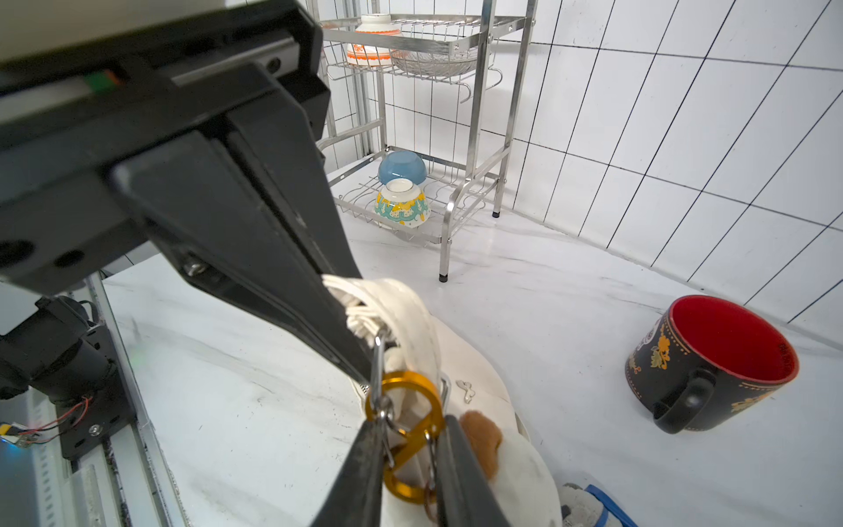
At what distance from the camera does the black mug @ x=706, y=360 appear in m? 0.287
